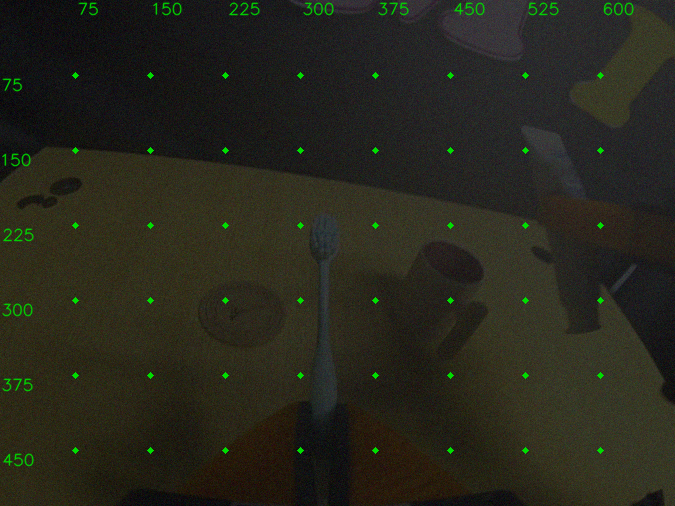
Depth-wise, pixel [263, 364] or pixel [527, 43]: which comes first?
pixel [263, 364]
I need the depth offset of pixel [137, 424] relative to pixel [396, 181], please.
approx. -39.6 centimeters
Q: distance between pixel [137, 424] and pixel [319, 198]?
approx. 44.7 centimeters
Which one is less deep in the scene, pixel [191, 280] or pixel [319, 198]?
pixel [191, 280]
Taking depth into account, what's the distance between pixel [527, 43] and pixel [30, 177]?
approx. 81.6 centimeters
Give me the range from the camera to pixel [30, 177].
approx. 43.0 centimeters
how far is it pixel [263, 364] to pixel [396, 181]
approx. 44.1 centimeters
